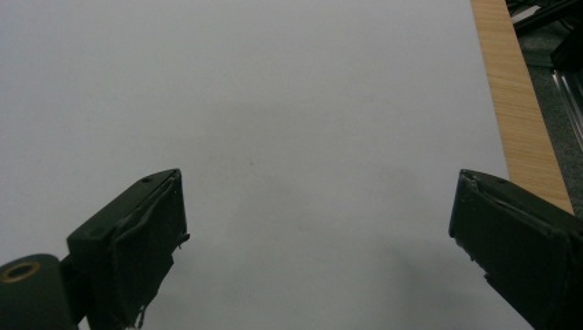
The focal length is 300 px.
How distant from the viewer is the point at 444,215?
0.129m

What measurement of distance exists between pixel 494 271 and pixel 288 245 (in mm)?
71

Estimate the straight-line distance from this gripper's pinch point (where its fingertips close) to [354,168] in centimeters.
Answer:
3.5

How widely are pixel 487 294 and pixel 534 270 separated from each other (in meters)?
0.059

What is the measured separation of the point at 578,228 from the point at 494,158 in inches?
3.64

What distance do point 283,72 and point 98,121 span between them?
103 millimetres

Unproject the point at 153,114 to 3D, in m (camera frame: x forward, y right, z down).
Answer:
(0.157, -0.072, -0.026)

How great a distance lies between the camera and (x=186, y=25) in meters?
0.195

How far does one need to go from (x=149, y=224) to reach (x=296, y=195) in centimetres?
7.4

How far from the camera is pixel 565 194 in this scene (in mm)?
150

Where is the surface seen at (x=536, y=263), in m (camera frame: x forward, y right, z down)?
(0.064, 0.053, 0.021)

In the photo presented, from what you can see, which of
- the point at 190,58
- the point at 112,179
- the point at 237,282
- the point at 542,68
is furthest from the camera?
the point at 542,68

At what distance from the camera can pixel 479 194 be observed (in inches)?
3.11

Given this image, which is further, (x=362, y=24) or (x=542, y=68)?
(x=542, y=68)

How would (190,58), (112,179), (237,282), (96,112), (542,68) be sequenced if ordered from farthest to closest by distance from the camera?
1. (542,68)
2. (190,58)
3. (96,112)
4. (112,179)
5. (237,282)

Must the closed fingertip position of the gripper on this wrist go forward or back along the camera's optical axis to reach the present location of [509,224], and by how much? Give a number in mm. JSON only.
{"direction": "back", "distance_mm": 42}

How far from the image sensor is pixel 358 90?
165 mm

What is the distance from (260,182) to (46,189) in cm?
9.8

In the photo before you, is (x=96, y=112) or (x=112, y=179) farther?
(x=96, y=112)

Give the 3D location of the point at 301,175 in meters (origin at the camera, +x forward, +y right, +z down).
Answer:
(0.138, 0.005, 0.005)

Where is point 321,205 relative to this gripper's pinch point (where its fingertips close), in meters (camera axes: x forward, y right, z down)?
(0.018, 0.004, 0.011)

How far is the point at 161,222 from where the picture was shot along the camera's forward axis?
7.4 centimetres

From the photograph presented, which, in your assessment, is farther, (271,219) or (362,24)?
(362,24)

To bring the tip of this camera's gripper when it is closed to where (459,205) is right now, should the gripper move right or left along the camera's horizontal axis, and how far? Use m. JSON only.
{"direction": "right", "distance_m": 0.040}

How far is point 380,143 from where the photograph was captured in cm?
14.7

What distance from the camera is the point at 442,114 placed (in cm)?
15.6

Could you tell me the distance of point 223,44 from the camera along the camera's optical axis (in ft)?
0.607
